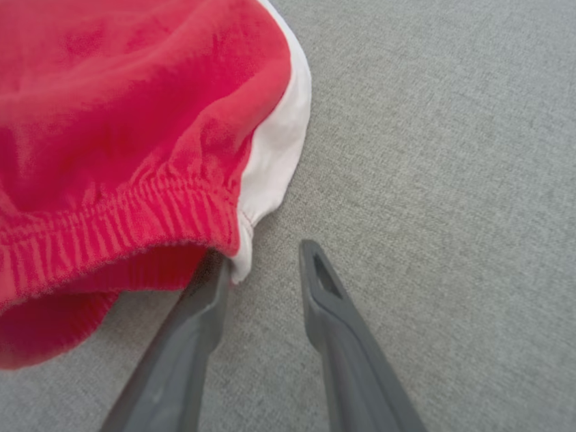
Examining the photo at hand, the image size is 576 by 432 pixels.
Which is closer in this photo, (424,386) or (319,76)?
(424,386)

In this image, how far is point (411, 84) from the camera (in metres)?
0.154

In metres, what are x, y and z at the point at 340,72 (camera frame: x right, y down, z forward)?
(0.025, -0.068, 0.159)

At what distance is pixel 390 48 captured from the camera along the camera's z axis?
0.168 m

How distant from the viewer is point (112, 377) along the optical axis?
105mm

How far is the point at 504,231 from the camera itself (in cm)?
11.6

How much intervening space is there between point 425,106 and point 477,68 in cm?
4.0

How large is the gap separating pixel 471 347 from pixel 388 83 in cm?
11.3

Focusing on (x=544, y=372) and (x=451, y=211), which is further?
(x=451, y=211)

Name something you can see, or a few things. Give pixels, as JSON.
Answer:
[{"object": "elastic waistband", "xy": [85, 243]}]

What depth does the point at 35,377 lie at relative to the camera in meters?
0.108

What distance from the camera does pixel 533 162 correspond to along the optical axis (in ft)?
0.428

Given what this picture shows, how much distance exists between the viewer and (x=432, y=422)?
92 mm

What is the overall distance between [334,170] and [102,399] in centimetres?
11.1

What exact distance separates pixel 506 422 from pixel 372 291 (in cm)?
4.9

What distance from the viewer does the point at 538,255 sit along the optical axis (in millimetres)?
112

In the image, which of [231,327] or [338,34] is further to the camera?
[338,34]

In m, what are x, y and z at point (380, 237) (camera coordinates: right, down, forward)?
(0.032, 0.007, 0.117)
